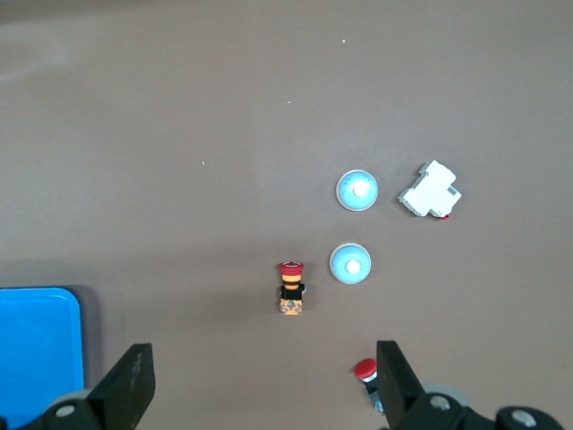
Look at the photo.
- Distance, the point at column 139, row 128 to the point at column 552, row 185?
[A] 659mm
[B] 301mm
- [A]
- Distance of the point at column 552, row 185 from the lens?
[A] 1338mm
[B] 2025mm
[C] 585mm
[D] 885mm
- [C]
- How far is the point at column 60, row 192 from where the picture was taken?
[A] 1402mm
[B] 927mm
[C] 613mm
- [C]
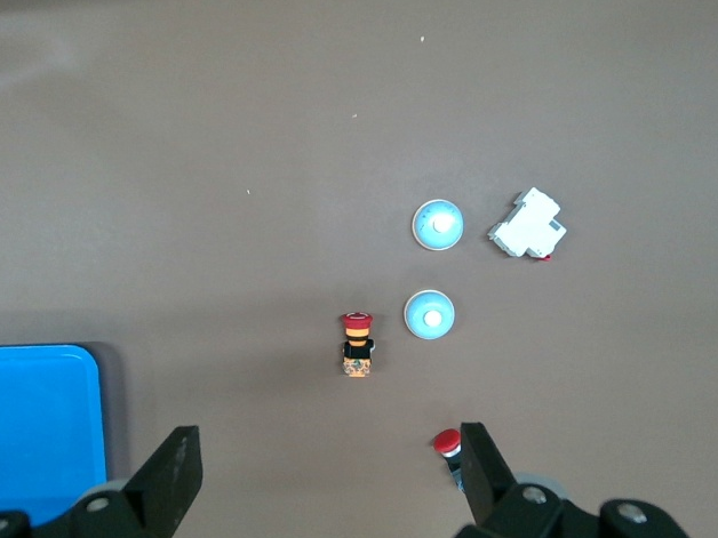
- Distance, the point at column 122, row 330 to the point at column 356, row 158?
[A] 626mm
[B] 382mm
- [B]
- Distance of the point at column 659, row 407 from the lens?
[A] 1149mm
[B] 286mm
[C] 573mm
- [C]
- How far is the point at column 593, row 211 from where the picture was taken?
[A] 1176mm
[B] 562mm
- [B]
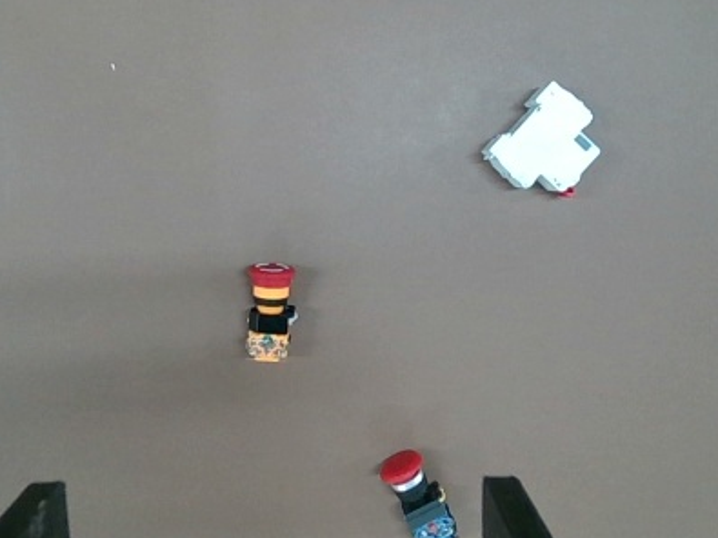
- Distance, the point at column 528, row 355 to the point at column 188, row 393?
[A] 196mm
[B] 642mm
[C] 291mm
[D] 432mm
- [C]
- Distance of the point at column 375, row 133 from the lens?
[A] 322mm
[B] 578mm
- [B]
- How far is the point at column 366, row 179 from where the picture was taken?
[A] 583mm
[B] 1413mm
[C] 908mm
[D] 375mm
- [A]
